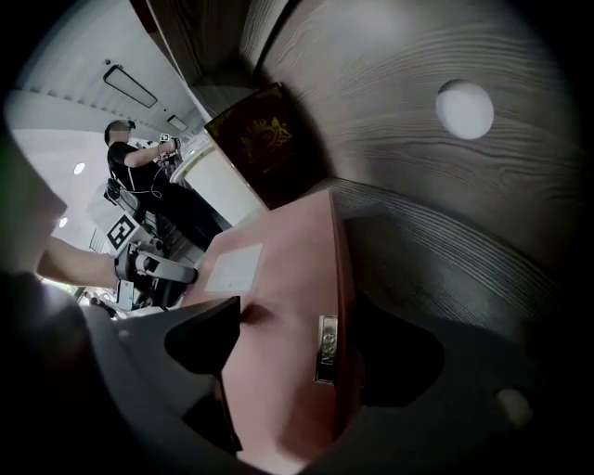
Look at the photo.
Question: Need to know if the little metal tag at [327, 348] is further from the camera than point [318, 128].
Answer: no

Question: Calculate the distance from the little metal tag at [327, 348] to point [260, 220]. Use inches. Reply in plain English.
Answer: As the crow flies, the little metal tag at [327, 348] to point [260, 220] is 5.8 inches.

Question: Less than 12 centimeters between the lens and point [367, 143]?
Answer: no

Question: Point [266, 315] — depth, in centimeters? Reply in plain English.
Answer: The estimated depth of point [266, 315] from the camera is 9.8 centimeters.

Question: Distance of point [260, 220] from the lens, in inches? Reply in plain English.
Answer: Seen from the camera, point [260, 220] lies at a depth of 6.7 inches.

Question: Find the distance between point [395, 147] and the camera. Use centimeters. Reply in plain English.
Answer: Point [395, 147] lies at roughly 13.2 centimeters from the camera.

